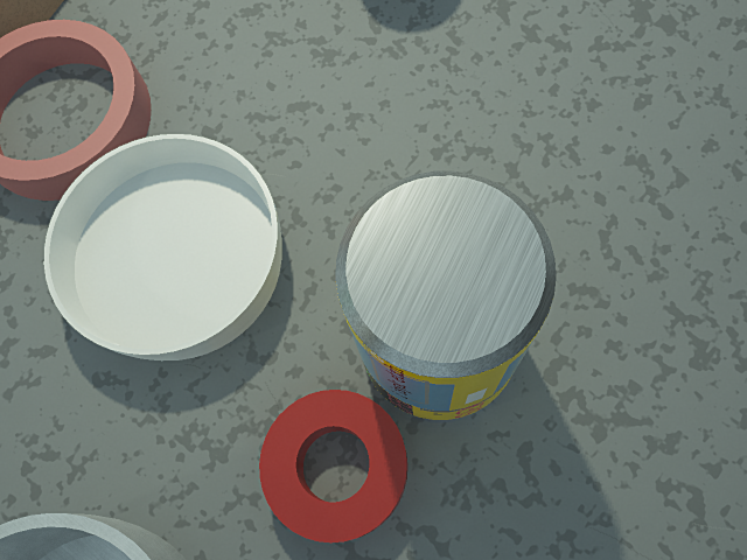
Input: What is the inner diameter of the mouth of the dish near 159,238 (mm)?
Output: 108
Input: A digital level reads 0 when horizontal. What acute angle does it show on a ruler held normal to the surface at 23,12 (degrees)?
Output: 0
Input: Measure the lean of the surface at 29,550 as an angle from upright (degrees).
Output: 6
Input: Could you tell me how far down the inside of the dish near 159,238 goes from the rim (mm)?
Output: 22
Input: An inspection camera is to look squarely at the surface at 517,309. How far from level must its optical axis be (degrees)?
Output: 90
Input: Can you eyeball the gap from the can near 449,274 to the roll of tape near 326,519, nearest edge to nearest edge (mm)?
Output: 5
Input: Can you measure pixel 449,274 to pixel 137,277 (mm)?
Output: 187
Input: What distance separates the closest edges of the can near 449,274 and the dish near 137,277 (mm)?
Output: 46
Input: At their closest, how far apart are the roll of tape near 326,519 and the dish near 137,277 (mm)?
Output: 45
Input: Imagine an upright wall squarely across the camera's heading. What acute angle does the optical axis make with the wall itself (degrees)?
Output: 19
